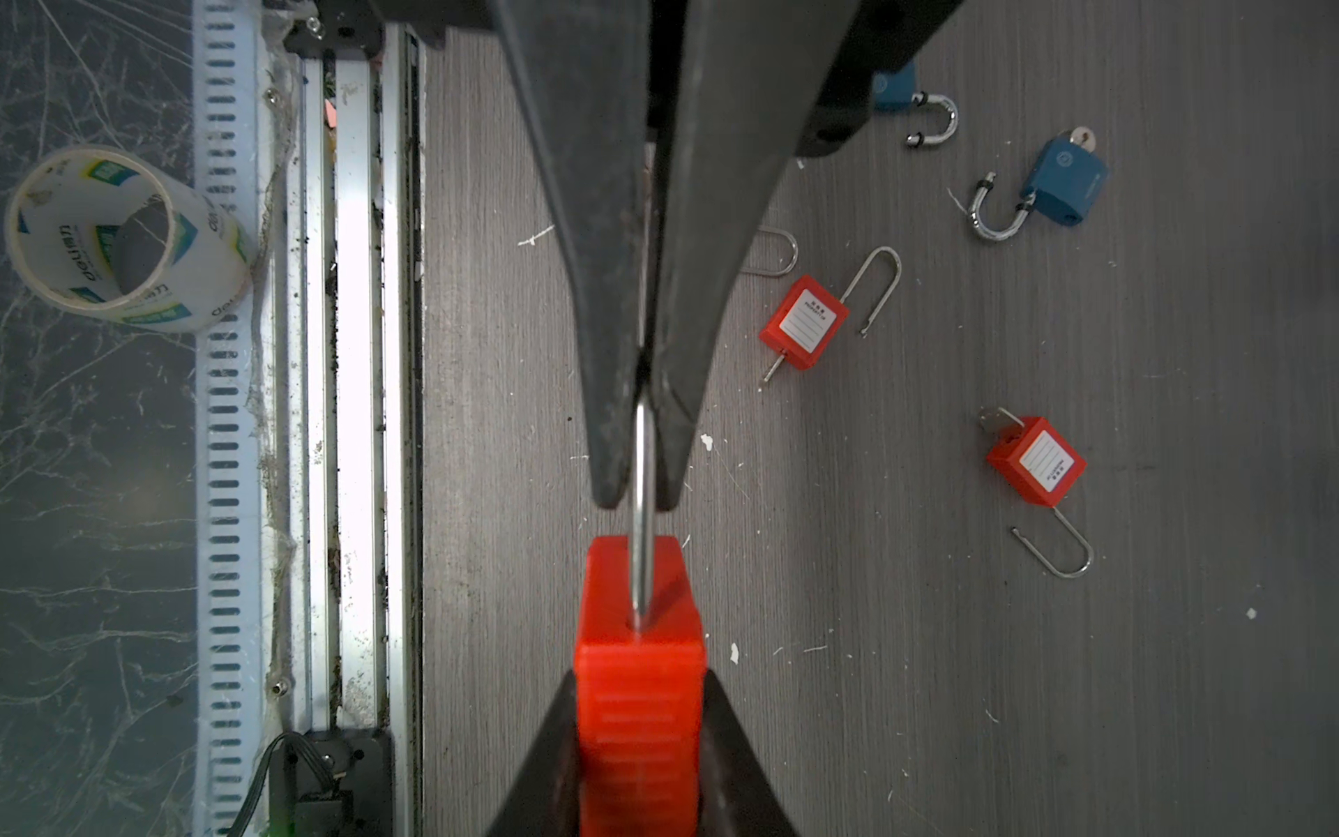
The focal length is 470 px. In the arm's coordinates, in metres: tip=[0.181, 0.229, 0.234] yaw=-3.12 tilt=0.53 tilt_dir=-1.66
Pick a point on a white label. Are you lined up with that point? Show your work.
White label: at (1048, 460)
Spot straight below the gripper: (637, 689)
Offset right in the image ≈ 0.290 m
Offset up in the image ≈ 0.038 m
Image right, in the arm's axes = (cos(yaw), sin(yaw)) = (cos(-3.12), sin(-3.12)) = (-1.000, -0.022)
Image up, in the arm's axes = (-sin(yaw), cos(yaw)) = (0.022, -1.000)
Move = offset right × image right + offset up × image up = 0.290 × (-1.000, -0.022) + 0.038 × (0.022, -1.000) = (-0.289, -0.044) m
Target = tip + move = (0.181, 0.229) + (-0.289, -0.044) = (-0.108, 0.185) m
Length of the move = √((-0.289)² + (-0.044)²) = 0.292 m
Lined up (within 0.02 m)? 0.292 ≥ 0.02, so no
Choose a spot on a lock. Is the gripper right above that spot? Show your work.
Lock: at (1067, 178)
Spot straight below the gripper: (637, 689)
Offset right in the image ≈ 0.310 m
Offset up in the image ≈ 0.219 m
Image right, in the arm's axes = (cos(yaw), sin(yaw)) = (cos(-3.12), sin(-3.12)) = (-1.000, -0.022)
Image up, in the arm's axes = (-sin(yaw), cos(yaw)) = (0.022, -1.000)
Move = offset right × image right + offset up × image up = 0.310 × (-1.000, -0.022) + 0.219 × (0.022, -1.000) = (-0.305, -0.226) m
Target = tip + move = (0.181, 0.229) + (-0.305, -0.226) = (-0.124, 0.003) m
Length of the move = √((-0.305)² + (-0.226)²) = 0.380 m
Lined up (within 0.02 m)? 0.380 ≥ 0.02, so no
